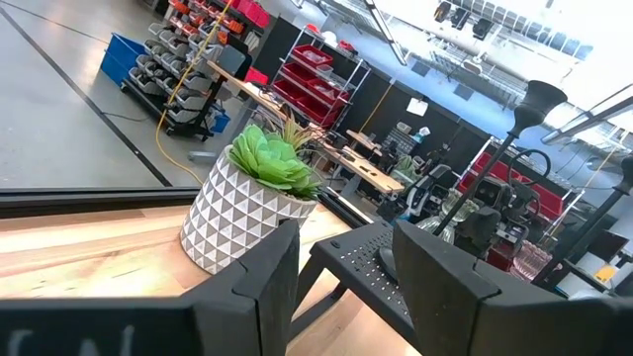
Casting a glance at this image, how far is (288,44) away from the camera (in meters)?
4.985

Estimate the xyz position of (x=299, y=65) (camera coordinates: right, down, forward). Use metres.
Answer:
(-0.301, -1.742, 4.832)

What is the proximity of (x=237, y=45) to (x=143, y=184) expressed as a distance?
128.0 cm

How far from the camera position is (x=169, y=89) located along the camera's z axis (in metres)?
2.778

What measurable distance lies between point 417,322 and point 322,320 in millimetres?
343

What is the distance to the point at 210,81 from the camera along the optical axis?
281.3 cm

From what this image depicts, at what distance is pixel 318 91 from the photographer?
482.3cm

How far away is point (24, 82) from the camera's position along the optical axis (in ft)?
6.976

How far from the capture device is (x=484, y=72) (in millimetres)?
4059

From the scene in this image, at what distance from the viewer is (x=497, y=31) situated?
355.2 cm

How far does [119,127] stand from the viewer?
2.372 metres

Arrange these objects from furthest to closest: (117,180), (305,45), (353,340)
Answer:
(305,45), (117,180), (353,340)

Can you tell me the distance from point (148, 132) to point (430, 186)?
111.68 inches

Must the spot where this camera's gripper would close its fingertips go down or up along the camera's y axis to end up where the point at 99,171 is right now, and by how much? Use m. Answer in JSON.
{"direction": "up", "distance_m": 0.073}

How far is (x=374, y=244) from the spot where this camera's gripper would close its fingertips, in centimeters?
23.3

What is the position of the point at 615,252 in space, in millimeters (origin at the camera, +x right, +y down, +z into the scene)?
(3001, 725, 3209)

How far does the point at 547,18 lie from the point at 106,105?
4059mm

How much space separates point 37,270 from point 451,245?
12.18 inches

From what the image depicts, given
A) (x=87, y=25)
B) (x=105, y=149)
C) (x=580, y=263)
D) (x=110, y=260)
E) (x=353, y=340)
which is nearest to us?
(x=110, y=260)

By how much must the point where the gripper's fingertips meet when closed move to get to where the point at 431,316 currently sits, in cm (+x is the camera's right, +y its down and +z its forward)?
(1.7, 1.4, -3.2)

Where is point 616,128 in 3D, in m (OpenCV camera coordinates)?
(3.362, -0.599, 3.583)

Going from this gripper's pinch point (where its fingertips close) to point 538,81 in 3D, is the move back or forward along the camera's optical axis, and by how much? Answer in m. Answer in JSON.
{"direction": "forward", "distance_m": 0.152}

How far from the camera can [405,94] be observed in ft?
15.079

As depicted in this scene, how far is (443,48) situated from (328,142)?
297.3 cm

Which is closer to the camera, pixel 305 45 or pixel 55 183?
pixel 55 183

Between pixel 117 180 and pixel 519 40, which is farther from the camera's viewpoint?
pixel 519 40

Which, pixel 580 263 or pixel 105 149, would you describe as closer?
pixel 105 149
